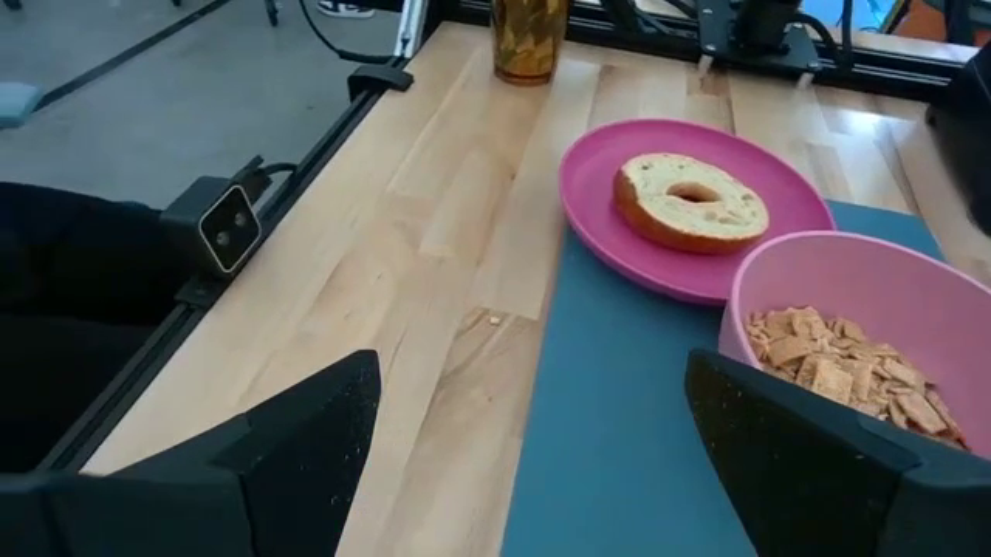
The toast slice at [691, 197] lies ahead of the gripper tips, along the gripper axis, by 27.2 centimeters.
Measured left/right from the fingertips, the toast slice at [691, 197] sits 13.8 centimeters to the right.
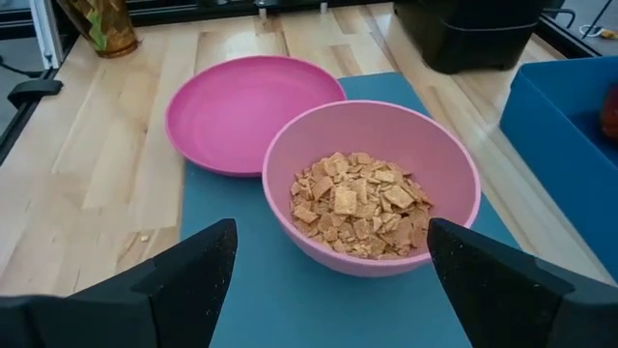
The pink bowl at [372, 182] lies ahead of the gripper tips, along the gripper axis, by 14.2 centimeters.
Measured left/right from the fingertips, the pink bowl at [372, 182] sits 4.4 centimeters to the right.
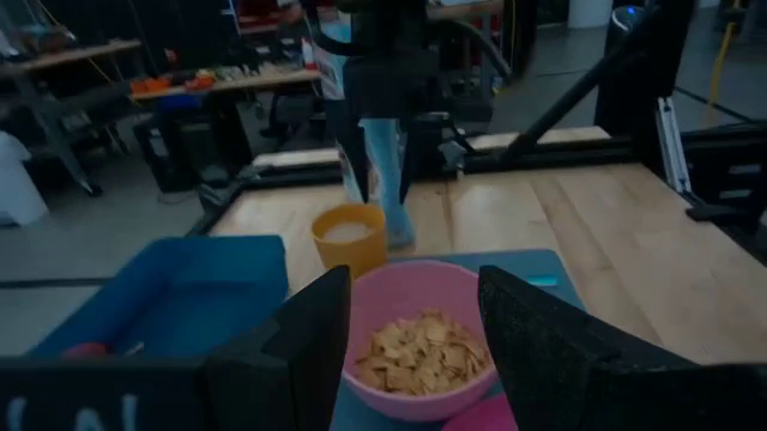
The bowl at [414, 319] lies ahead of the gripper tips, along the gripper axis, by 22.6 centimeters.
